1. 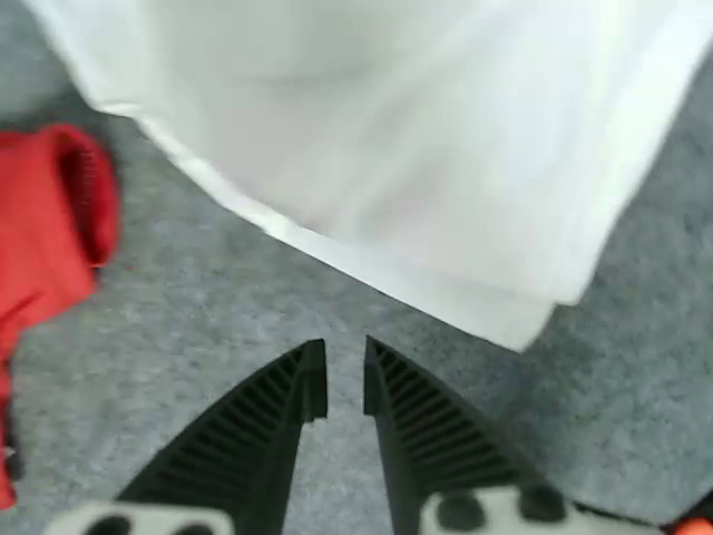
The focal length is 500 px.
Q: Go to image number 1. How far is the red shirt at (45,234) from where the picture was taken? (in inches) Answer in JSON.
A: {"value_in": 6.2}
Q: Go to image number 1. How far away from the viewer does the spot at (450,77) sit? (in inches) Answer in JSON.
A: {"value_in": 6.5}
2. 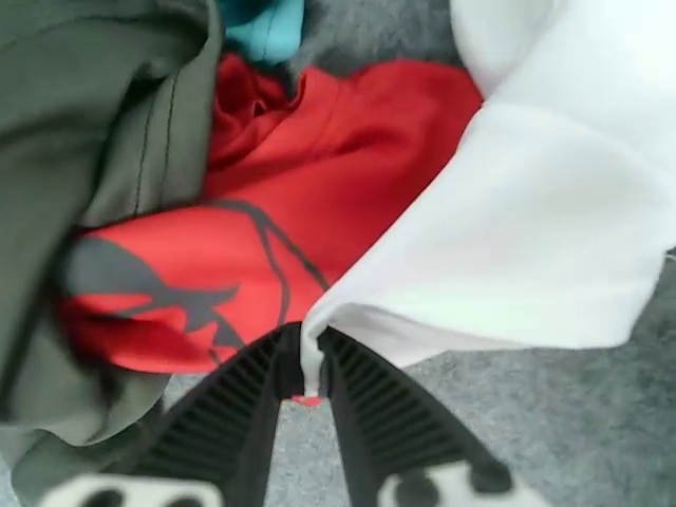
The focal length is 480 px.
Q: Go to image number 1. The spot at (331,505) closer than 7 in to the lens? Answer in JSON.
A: {"value": false}
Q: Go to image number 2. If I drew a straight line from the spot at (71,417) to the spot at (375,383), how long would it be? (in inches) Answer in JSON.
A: {"value_in": 4.6}
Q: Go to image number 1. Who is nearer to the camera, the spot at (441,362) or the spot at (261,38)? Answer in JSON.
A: {"value": "spot at (261,38)"}
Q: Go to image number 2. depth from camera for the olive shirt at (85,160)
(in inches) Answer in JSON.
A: {"value_in": 5.8}
